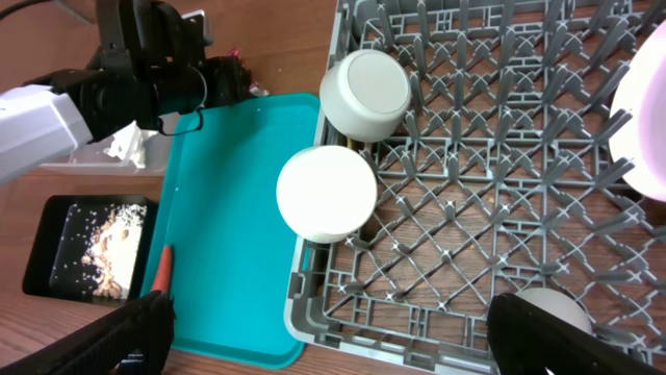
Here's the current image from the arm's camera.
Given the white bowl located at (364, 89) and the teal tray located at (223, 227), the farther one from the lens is the teal tray.
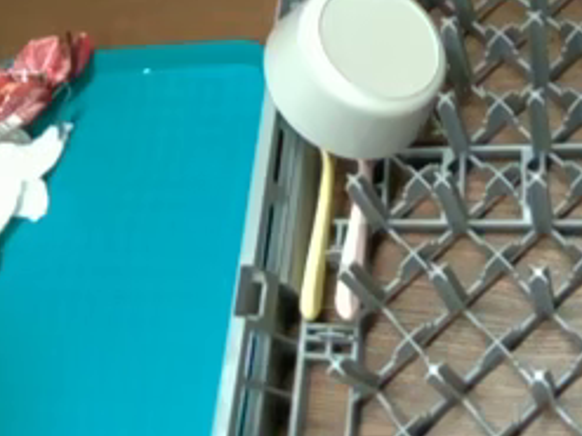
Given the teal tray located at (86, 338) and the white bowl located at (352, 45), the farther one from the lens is the teal tray.
